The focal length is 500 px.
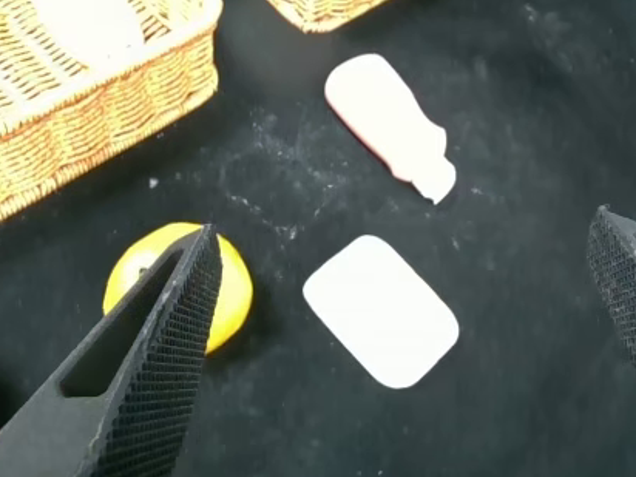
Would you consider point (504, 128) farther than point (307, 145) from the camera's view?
Yes

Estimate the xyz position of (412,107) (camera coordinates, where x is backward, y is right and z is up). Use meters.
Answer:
(-0.352, 0.068, 0.093)

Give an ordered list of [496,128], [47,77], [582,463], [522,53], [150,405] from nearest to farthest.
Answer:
[150,405]
[582,463]
[47,77]
[496,128]
[522,53]

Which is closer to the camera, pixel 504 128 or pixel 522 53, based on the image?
pixel 504 128

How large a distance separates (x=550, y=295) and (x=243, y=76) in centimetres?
26.7

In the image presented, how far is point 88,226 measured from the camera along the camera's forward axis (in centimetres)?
30.1

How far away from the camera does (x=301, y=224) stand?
12.74 inches

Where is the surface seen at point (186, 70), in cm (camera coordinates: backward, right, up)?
(-31.7, -8.0, 10.3)

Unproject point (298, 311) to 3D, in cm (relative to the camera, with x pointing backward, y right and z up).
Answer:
(-29.9, -1.1, -4.3)

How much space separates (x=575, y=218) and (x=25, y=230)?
0.366 metres

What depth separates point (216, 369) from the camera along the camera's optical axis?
0.278 m

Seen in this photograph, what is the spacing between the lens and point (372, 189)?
1.130 ft

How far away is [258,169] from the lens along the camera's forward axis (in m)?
0.337

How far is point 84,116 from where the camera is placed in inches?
11.10

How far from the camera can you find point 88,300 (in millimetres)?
283

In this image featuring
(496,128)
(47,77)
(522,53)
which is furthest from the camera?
(522,53)

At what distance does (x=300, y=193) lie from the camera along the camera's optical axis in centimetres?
33.3

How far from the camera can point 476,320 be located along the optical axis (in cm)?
31.4

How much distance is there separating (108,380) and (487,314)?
27.6cm

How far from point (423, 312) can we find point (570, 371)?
10.9 cm

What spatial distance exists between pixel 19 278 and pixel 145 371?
23.8 centimetres

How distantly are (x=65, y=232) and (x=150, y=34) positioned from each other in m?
0.149

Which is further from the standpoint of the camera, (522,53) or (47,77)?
(522,53)
